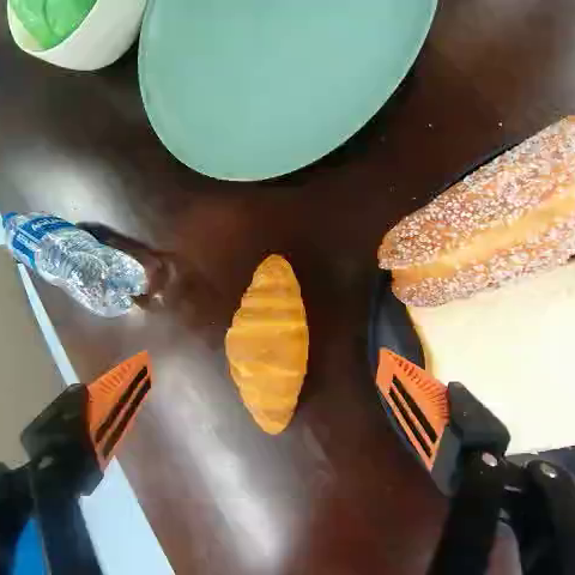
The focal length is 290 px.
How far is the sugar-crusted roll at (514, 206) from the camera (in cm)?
13.9
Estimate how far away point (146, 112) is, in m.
0.289
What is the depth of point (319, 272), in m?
0.231
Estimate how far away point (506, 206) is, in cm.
12.9
